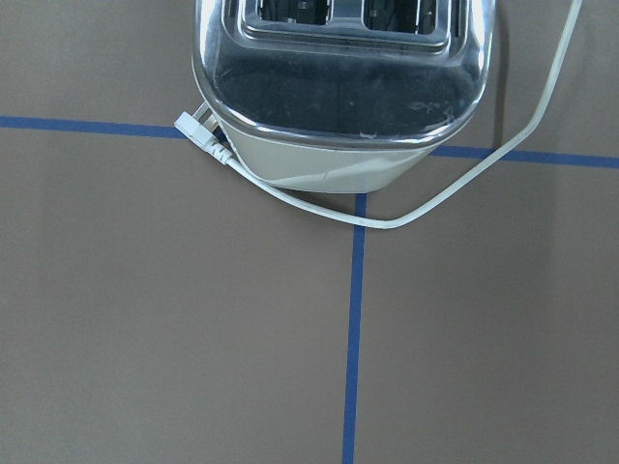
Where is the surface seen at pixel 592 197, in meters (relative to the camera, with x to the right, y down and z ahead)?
(0.259, -0.033, 0.410)

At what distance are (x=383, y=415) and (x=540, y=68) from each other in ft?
1.140

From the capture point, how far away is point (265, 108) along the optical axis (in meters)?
0.221

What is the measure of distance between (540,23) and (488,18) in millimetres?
241

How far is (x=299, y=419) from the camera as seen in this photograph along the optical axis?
1.283ft

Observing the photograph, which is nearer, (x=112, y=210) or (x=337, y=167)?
(x=337, y=167)

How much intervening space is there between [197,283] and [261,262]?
5.9 centimetres

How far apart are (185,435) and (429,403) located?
21.5 centimetres

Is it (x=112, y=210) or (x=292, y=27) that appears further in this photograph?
(x=112, y=210)

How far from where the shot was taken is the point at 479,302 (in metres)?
0.402

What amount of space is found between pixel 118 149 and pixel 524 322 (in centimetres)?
39.4

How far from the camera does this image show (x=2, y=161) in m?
0.395

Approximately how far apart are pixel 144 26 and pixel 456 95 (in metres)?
0.312

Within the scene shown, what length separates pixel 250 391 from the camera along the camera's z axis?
15.39 inches

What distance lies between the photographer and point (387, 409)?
394 mm

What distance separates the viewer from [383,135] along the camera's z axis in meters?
0.222

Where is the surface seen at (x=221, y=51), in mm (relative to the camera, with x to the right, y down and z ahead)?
(-43, -90, 221)

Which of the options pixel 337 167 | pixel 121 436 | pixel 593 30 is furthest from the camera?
pixel 593 30

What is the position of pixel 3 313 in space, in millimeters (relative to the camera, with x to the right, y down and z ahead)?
(-266, 69, 388)

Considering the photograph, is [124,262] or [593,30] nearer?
[124,262]

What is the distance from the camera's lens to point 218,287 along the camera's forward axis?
395 mm

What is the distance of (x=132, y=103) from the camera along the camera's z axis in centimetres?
40.2

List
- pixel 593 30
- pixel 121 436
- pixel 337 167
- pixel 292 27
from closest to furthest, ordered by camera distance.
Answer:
pixel 292 27
pixel 337 167
pixel 121 436
pixel 593 30
